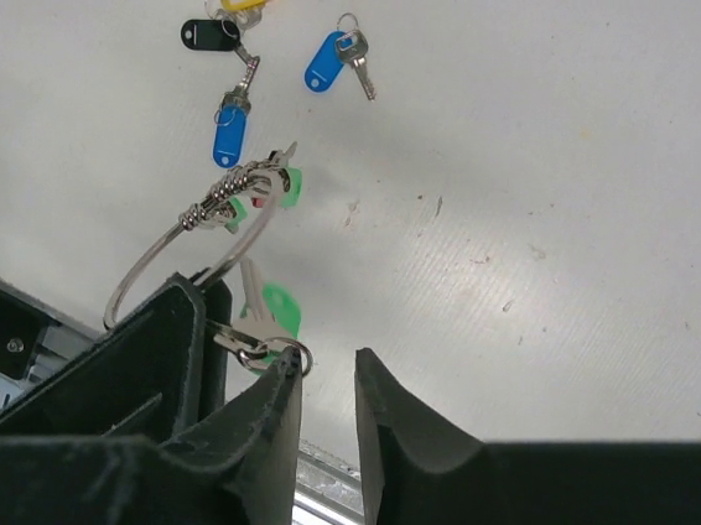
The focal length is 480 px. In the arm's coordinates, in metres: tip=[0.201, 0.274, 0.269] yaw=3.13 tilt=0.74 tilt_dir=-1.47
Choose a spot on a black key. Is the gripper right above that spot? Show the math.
Black key: at (201, 34)
Going straight down, the gripper lands at: (364, 276)
Gap right in the picture ≈ -0.129 m
Gap up in the picture ≈ 0.191 m
Picture right, in the arm's axes = (cos(yaw), sin(yaw)) = (cos(3.13), sin(3.13)) = (-1.000, 0.012)
Picture up, in the arm's axes = (-sin(yaw), cos(yaw)) = (-0.012, -1.000)
Move = gap right × picture right + gap up × picture up = -0.129 × (-1.000, 0.012) + 0.191 × (-0.012, -1.000) = (0.127, -0.193) m
Goal = tip + move = (0.201, 0.274) + (0.127, -0.193) = (0.328, 0.081) m
Distance to move = √(0.127² + (-0.193)²) = 0.231 m
Lined up (within 0.02 m)? 0.231 ≥ 0.02, so no
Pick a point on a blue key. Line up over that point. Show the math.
Blue key: at (325, 67)
Going straight down, the gripper lands at: (364, 276)
Gap right in the picture ≈ -0.032 m
Gap up in the picture ≈ 0.163 m
Picture right, in the arm's axes = (cos(yaw), sin(yaw)) = (cos(3.13), sin(3.13)) = (-1.000, 0.012)
Picture up, in the arm's axes = (-sin(yaw), cos(yaw)) = (-0.012, -1.000)
Move = gap right × picture right + gap up × picture up = -0.032 × (-1.000, 0.012) + 0.163 × (-0.012, -1.000) = (0.030, -0.163) m
Goal = tip + move = (0.201, 0.274) + (0.030, -0.163) = (0.231, 0.111) m
Distance to move = √(0.030² + (-0.163)²) = 0.166 m
Lined up already (within 0.02 m)? 0.166 ≥ 0.02, so no
